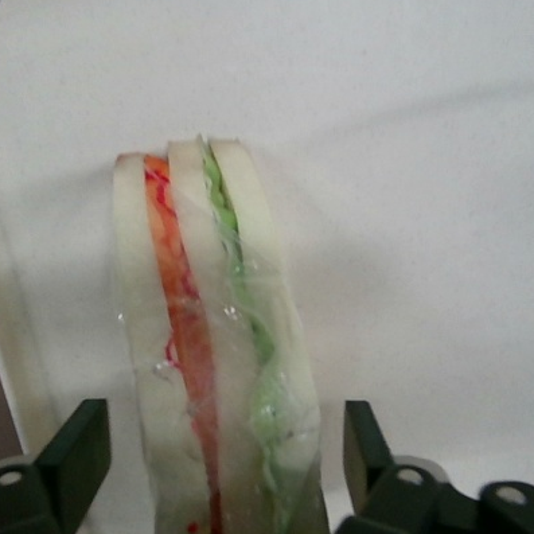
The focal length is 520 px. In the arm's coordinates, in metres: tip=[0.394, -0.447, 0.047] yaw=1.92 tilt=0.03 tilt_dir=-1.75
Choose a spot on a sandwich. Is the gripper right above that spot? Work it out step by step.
Sandwich: at (218, 366)
Where the gripper would land: (229, 417)
Error right in the picture: about -0.001 m
Error up in the picture: about 0.024 m
Picture right, in the arm's axes = (cos(yaw), sin(yaw)) = (cos(1.92), sin(1.92)) = (-0.342, 0.940)
Picture up, in the arm's axes = (-sin(yaw), cos(yaw)) = (-0.940, -0.342)
Move = error right * picture right + error up * picture up = -0.001 * (-0.342, 0.940) + 0.024 * (-0.940, -0.342) = (-0.022, -0.009) m
Target = tip + move = (0.394, -0.447) + (-0.022, -0.009) = (0.372, -0.456) m
Distance to move = sqrt((-0.022)^2 + (-0.009)^2) = 0.024 m
Lined up (within 0.02 m)? 0.024 >= 0.02, so no
